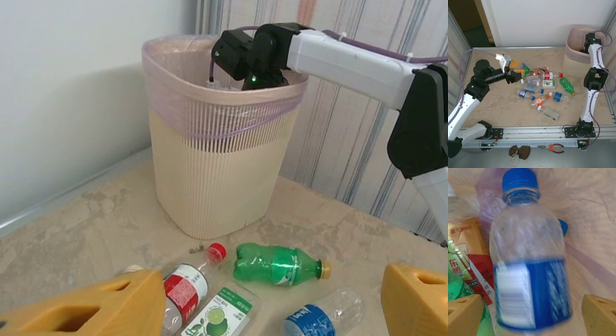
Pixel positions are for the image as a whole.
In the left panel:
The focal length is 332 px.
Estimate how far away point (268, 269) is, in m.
0.53
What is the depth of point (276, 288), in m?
0.55
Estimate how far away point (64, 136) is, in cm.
68.5
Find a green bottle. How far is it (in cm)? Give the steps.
Position in the image: (280, 264)
Opposite edges: (235, 260), (330, 272)
Apparent span = √((330 − 235)² + (272 − 260)²) = 96 px
Physical span ≈ 15.8 cm
Distance from the camera = focal length × physical span / apparent span = 332 × 15.8 / 96 = 54.6 cm
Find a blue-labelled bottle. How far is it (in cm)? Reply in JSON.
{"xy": [312, 332], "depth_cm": 42.7}
